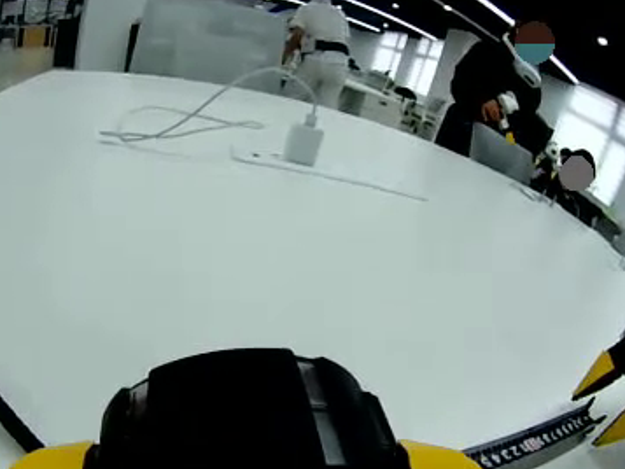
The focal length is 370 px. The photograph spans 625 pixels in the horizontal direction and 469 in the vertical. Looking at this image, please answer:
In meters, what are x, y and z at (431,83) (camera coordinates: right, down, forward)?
(2.099, -2.616, 5.784)

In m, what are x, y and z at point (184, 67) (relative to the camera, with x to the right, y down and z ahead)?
(-0.349, -0.494, 0.948)

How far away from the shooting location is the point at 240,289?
0.238 meters

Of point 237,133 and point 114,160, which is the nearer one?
point 114,160

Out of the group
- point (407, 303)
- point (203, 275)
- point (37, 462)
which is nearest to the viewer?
point (37, 462)

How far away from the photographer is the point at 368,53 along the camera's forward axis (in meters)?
5.968

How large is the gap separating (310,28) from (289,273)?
2.508m

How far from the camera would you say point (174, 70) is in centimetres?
93.9

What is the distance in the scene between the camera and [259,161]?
1.517 feet

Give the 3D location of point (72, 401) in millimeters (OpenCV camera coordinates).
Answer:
(-105, 73, 126)

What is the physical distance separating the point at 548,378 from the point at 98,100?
746mm

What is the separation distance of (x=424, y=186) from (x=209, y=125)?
383 mm

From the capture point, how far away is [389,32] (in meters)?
5.828

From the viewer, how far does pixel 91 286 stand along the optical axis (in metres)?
0.191

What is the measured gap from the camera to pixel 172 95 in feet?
2.261

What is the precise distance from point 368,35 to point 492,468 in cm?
683.5

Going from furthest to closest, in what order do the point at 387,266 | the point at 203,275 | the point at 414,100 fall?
1. the point at 414,100
2. the point at 387,266
3. the point at 203,275

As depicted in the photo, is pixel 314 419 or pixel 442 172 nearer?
pixel 314 419

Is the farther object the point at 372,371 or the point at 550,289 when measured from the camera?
the point at 550,289

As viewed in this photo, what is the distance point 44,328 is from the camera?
5.97 inches

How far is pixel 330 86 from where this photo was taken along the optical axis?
2536mm

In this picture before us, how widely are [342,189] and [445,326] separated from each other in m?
0.240

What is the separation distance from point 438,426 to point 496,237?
0.443 meters
